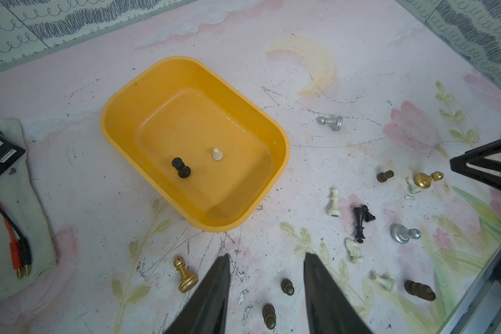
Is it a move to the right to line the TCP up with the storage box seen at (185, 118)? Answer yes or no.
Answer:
no
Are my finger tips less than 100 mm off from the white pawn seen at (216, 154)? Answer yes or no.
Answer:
no
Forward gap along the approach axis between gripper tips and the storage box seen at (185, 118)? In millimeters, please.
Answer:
Something like 262 mm.
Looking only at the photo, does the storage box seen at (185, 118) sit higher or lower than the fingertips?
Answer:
The storage box seen at (185, 118) is higher in the photo.
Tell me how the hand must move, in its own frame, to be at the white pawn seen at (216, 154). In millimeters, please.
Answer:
It's 80 mm left, 48 mm down and 213 mm forward in the gripper's frame.
